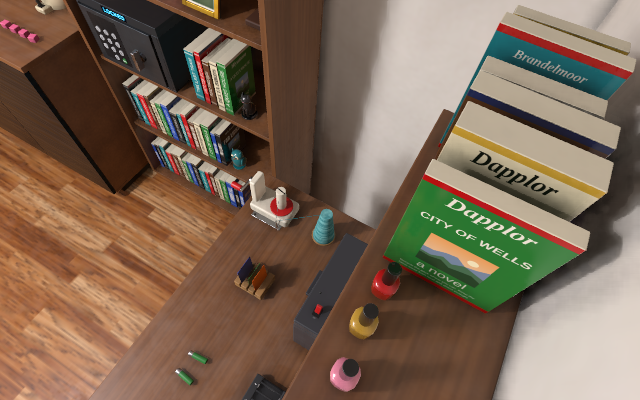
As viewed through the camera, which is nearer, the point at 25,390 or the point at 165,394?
the point at 165,394

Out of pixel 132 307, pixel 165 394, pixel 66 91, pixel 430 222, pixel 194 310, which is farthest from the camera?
pixel 132 307

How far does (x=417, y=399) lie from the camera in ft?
1.370

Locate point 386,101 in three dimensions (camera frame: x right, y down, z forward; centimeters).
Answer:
(22.0, -32.5, 128.0)

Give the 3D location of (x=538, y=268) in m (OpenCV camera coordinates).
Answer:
(0.200, 0.063, 0.355)

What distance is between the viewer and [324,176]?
5.958 ft

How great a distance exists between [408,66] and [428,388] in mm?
941

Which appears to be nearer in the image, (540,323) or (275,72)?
(540,323)

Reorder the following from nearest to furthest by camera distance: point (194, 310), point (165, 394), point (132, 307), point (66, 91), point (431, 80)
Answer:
point (165, 394)
point (194, 310)
point (431, 80)
point (66, 91)
point (132, 307)

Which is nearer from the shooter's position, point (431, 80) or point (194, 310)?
point (194, 310)

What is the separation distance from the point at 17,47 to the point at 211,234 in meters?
1.051

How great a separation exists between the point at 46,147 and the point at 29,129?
0.123 meters

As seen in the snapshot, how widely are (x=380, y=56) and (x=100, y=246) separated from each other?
1578 millimetres

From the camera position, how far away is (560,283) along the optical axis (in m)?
0.409

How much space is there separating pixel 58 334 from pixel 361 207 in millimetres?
1438

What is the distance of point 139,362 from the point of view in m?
0.939

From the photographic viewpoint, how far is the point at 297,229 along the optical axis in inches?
45.29

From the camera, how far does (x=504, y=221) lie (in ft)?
1.089

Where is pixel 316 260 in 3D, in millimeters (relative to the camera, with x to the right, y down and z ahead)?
(-10, 172, 1103)

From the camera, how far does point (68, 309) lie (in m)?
1.716

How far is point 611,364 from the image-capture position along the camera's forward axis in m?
0.274

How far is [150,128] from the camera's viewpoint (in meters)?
1.736

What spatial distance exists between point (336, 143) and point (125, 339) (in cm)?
123.0
